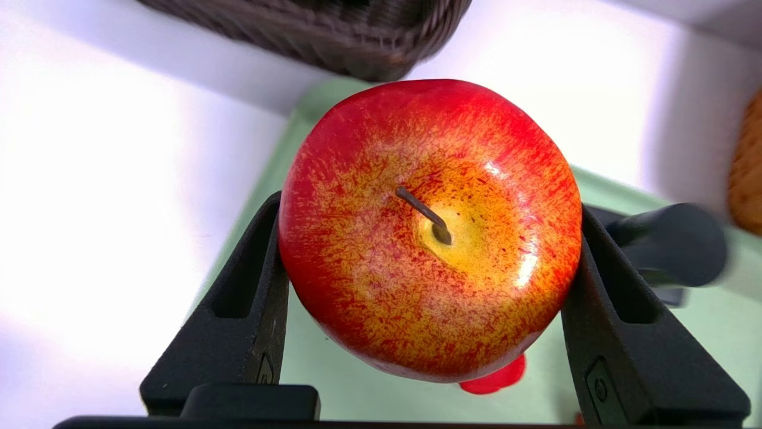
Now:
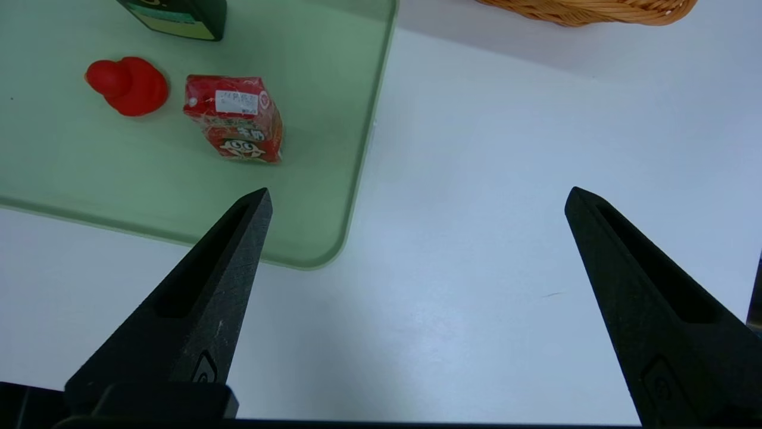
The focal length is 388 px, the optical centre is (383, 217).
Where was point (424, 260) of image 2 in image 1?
out of view
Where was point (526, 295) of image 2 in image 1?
out of view
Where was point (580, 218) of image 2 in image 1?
on the gripper
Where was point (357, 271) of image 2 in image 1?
out of view
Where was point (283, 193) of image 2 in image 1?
out of view
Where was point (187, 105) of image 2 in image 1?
out of view
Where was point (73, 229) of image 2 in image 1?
out of view
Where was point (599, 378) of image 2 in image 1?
out of view
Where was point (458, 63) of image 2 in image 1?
out of view
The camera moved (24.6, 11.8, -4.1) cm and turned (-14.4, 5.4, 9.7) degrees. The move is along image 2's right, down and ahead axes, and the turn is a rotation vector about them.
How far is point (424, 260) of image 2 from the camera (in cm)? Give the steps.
In image 1: out of view, so can't triangulate
Depth ~ 34.6 cm
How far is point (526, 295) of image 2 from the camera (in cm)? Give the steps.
In image 1: out of view, so can't triangulate
Depth ~ 35.5 cm
